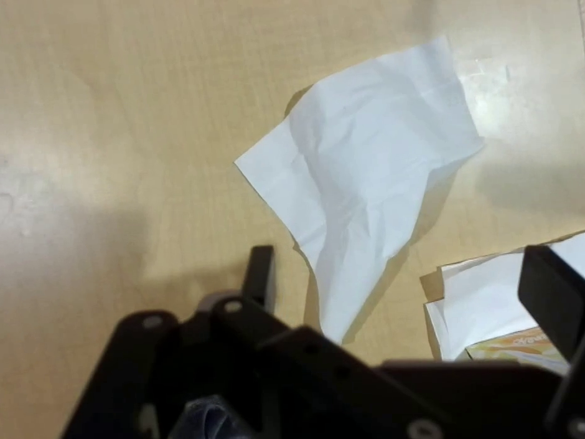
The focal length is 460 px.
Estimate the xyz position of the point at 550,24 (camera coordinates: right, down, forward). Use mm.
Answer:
(195, -148, 337)

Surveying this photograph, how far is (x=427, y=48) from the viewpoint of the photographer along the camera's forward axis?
339 mm

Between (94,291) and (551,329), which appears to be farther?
(94,291)

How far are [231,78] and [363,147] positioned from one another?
113mm

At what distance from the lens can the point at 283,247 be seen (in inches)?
14.08

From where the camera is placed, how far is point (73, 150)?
0.350m

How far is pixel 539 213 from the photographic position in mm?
355

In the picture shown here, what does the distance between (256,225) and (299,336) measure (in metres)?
0.262

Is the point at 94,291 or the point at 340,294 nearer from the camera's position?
the point at 340,294

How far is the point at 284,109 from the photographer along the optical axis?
34.5cm

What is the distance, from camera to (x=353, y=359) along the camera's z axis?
90mm

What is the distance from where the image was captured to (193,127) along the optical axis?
0.347 m

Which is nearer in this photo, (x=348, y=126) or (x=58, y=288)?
(x=348, y=126)

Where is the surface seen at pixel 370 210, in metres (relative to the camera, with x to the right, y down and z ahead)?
(0.053, -0.006, 0.308)

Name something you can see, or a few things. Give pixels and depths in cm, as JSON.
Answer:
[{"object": "box", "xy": [518, 345], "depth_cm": 34.6}]

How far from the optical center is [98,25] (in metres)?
0.338

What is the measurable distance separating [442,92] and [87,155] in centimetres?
27.2

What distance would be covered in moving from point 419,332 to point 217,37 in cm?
27.7
